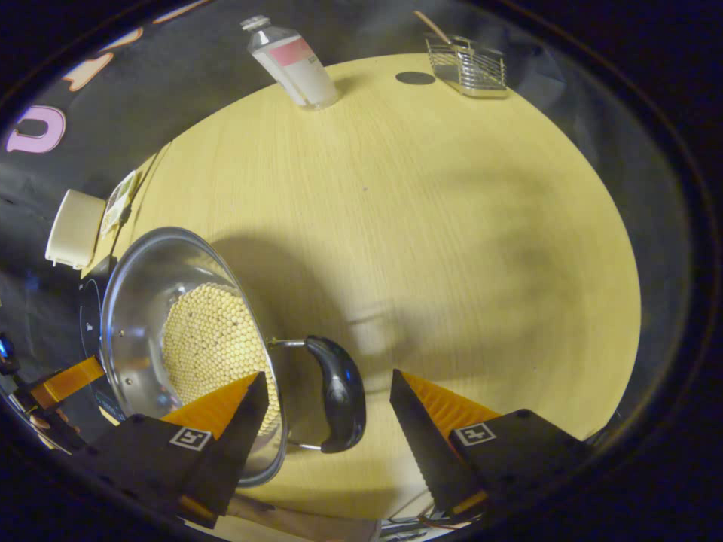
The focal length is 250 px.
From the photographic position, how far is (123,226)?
31.2 centimetres

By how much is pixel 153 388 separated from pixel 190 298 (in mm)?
163

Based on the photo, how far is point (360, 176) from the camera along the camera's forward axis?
0.210 metres

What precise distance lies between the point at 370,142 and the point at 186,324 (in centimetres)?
30.3

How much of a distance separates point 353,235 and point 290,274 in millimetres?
67

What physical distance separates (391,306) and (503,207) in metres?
0.137

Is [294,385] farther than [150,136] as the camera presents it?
No

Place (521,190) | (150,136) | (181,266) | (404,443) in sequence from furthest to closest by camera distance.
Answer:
(150,136) → (181,266) → (521,190) → (404,443)

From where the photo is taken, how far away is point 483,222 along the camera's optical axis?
178 millimetres

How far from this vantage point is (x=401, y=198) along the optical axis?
19.7 centimetres

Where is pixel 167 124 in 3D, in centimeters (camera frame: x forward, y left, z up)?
(28.7, 38.7, 36.3)

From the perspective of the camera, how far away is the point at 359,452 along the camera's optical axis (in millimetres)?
154

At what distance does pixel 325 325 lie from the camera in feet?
0.612

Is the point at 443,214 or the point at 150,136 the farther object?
the point at 150,136

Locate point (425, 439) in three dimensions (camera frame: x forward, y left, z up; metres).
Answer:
(0.078, -0.032, -0.082)

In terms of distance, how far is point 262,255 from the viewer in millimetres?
214

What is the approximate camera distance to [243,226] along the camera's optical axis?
227mm

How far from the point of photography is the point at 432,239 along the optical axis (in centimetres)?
18.4

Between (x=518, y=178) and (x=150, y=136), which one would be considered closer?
(x=518, y=178)

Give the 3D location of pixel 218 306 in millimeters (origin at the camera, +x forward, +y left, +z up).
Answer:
(212, 145, -40)

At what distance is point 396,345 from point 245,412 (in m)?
0.118

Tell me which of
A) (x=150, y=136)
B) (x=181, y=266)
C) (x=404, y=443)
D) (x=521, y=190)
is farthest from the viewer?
(x=150, y=136)

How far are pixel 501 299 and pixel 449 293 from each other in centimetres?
4.4
